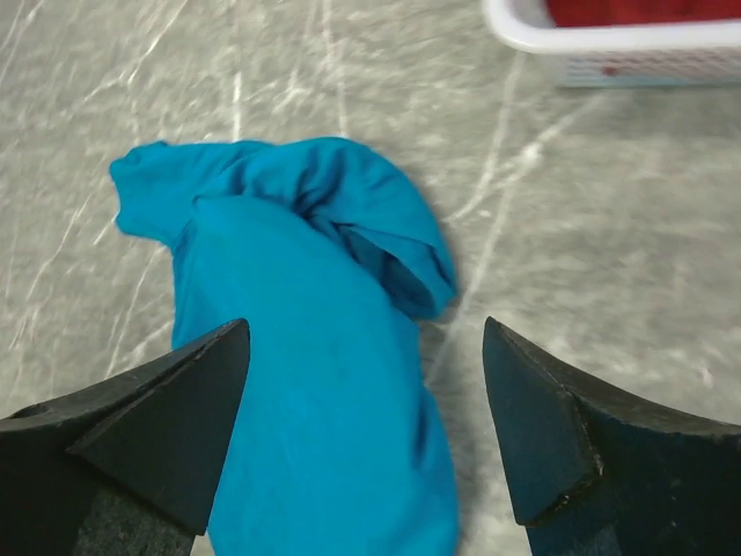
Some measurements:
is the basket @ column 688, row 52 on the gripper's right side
Yep.
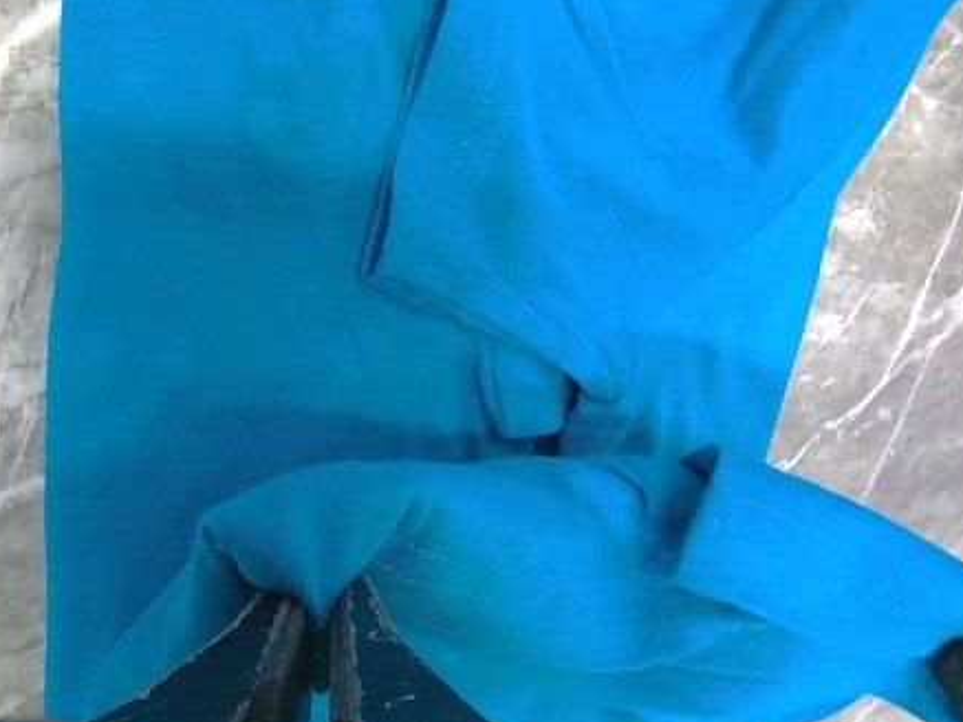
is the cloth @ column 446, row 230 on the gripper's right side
Yep.
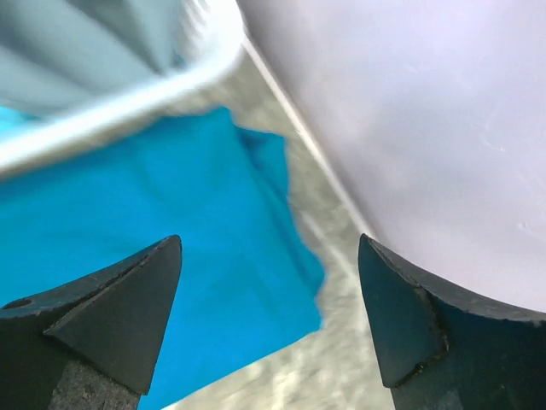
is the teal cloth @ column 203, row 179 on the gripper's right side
Nope.
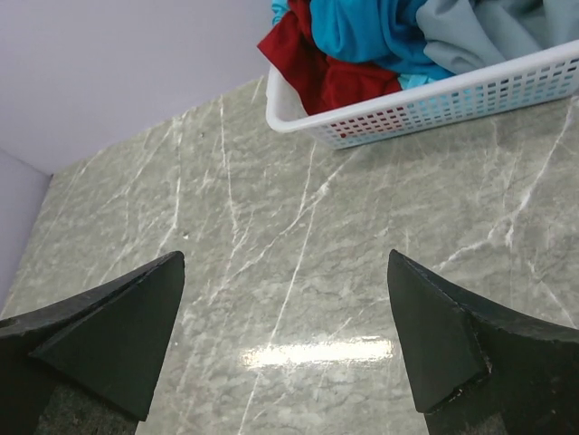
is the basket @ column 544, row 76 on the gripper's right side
Yep.
